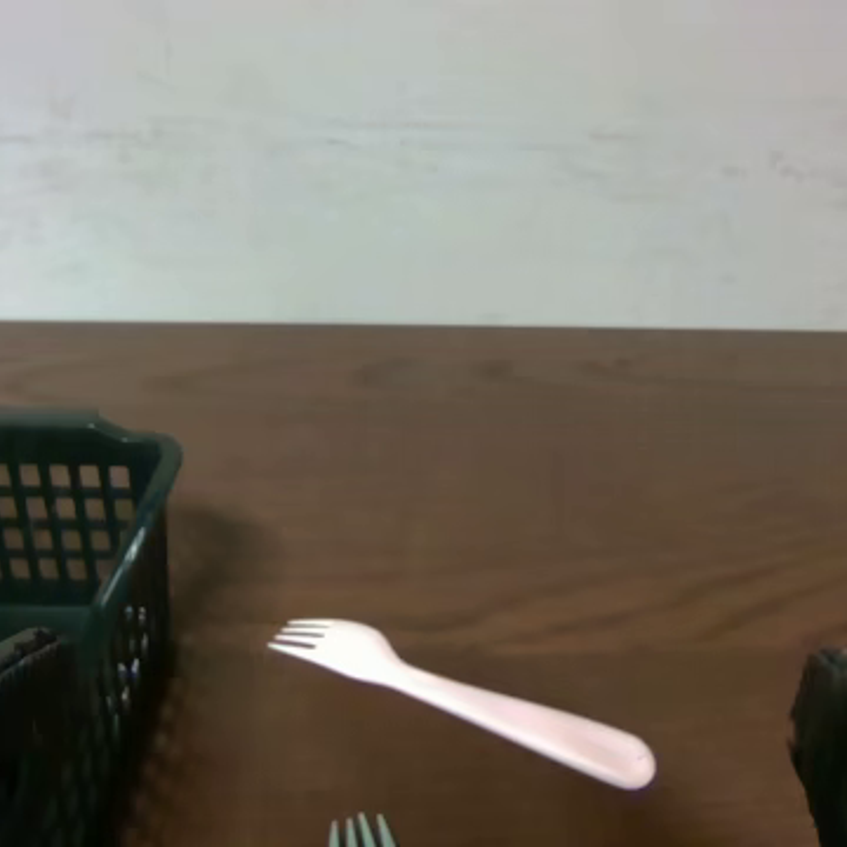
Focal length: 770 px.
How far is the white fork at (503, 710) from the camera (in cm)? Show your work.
True size ≈ 15.8 cm
Edges: (288, 624), (652, 770)
Size in the image = √((652 - 288)² + (770 - 624)²) = 392 px
Distance = focal length × true size / size in the image = 770 × 15.8 / 392 = 31.0 cm
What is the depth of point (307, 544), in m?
0.38
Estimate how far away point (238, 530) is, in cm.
39.0
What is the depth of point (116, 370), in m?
0.54
